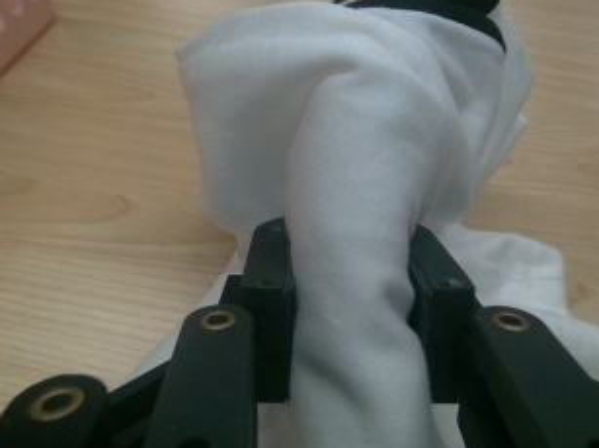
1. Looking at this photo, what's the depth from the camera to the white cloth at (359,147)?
~80 mm
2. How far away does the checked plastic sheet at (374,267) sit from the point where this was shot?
not in view
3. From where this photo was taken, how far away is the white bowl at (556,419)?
white bowl not visible
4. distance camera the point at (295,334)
~75 mm
